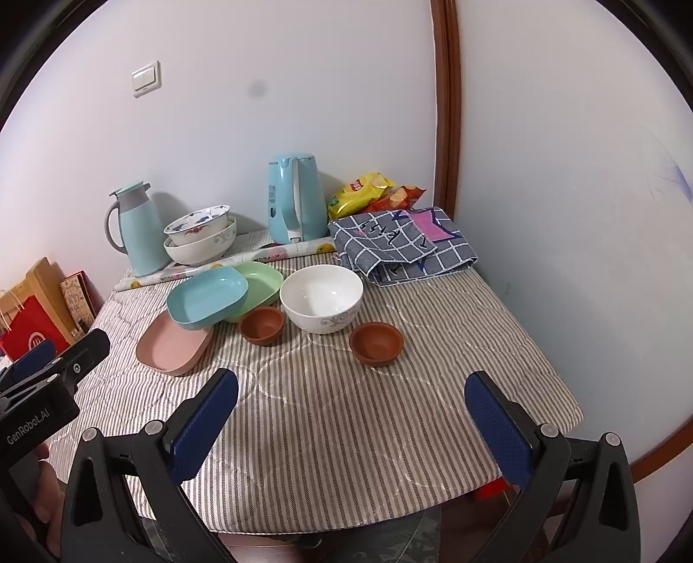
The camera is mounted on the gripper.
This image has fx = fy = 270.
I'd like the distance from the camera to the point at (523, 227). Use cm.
roughly 47.5 centimeters

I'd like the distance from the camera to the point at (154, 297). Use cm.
roughly 48.5 centimeters

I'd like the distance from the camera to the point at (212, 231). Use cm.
roughly 52.9 centimeters

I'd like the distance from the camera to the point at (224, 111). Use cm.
roughly 49.8 centimeters

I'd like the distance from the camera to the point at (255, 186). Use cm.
roughly 64.0 centimeters

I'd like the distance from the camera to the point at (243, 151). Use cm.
roughly 57.5 centimeters

